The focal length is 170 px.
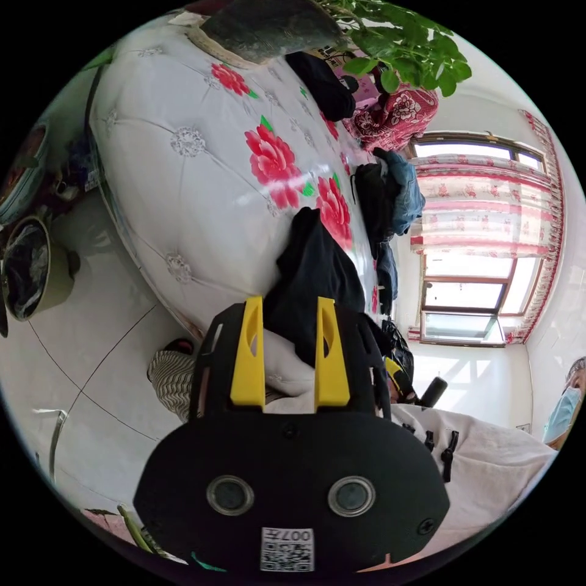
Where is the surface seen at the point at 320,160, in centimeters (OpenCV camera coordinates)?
(5.0, -26.9, 27.2)

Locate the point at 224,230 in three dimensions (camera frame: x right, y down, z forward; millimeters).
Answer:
(-57, -55, 127)

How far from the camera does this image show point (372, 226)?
536 mm

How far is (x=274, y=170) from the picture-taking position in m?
0.170

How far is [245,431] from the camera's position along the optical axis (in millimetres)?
45

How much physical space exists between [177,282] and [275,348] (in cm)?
12.6

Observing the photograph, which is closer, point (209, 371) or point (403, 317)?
point (209, 371)

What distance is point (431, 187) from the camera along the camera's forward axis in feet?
3.660

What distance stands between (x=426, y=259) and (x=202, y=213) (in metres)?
2.398

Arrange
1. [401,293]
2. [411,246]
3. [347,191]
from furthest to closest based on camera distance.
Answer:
[401,293]
[411,246]
[347,191]

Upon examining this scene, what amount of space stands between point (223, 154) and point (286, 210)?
9.8 cm

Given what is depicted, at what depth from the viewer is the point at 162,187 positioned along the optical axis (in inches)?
3.36

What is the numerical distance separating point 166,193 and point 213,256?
63mm

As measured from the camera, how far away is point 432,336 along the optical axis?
6.746 ft

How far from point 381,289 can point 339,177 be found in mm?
596

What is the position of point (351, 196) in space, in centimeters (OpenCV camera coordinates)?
(16.3, -29.2, 43.1)

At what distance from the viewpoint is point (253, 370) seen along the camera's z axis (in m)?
0.070

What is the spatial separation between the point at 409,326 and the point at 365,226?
2410mm

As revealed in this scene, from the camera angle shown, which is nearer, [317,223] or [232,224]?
[232,224]

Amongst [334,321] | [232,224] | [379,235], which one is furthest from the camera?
[379,235]

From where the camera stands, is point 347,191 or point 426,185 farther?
point 426,185

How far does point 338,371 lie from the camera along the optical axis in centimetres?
7.1

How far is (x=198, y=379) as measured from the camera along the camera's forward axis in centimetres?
6.5
